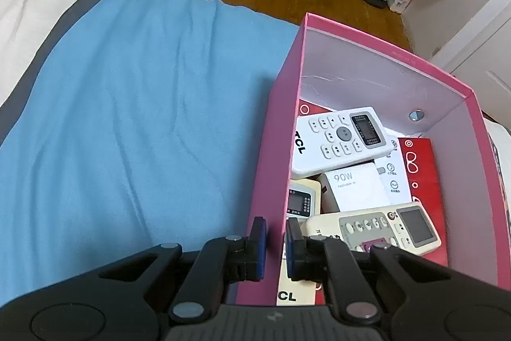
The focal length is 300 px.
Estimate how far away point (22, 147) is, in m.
0.204
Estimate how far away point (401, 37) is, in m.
1.404
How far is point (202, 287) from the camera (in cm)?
6.9
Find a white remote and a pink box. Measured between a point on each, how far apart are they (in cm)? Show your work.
White remote: pixel (351, 136), depth ≈ 28.8 cm
Pink box: pixel (336, 66), depth ≈ 28.0 cm
Gap across the image ≈ 7.1 cm
Depth gap = 28.8 - 28.0 = 0.8 cm
Distance = sqrt(gap across the image^2 + depth gap^2) = sqrt(7.1^2 + 0.8^2) = 7.1 cm
